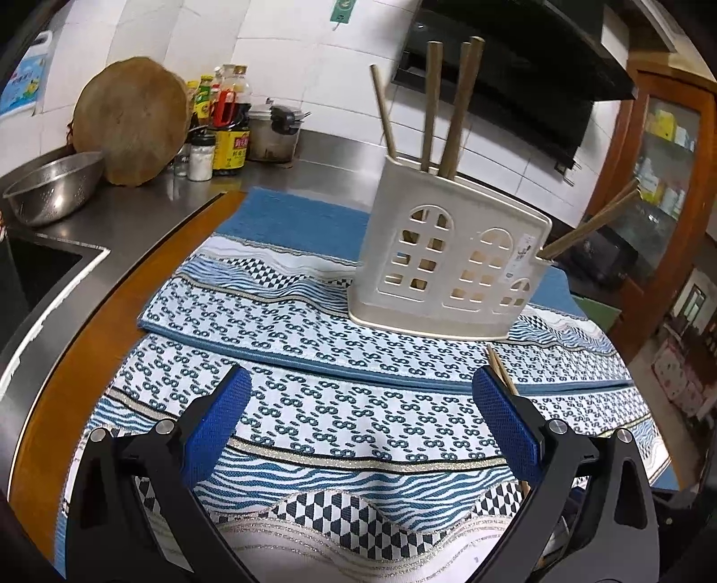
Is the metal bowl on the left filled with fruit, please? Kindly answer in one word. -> No
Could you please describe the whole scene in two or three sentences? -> This is a kitchen with white tiled walls and a metal counter, where a patterned blue and white cloth covers the surface in front of the gripper. A pale plastic holder with chopsticks in it stands tilted on the cloth. Behind it are a round wooden board, a metal bowl, some bottles and a pot, with a wooden glass-fronted cabinet on the right.
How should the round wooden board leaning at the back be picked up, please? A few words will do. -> Grip it firmly by its rim.
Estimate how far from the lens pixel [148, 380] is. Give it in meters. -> 0.141 m.
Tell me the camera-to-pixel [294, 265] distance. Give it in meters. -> 0.299 m.
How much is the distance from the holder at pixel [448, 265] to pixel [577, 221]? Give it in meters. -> 1.494 m.
